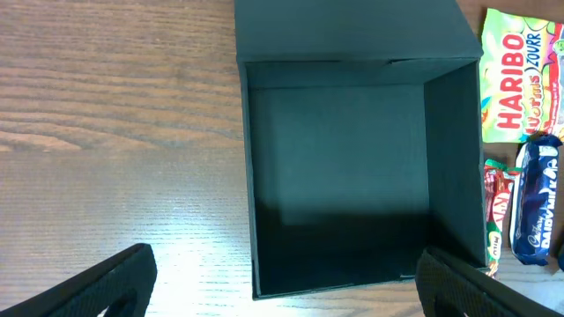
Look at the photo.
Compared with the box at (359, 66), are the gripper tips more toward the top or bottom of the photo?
bottom
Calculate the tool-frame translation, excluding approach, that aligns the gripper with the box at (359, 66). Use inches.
2.4 right; 1.5 up
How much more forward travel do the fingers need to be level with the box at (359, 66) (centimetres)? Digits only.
17.3
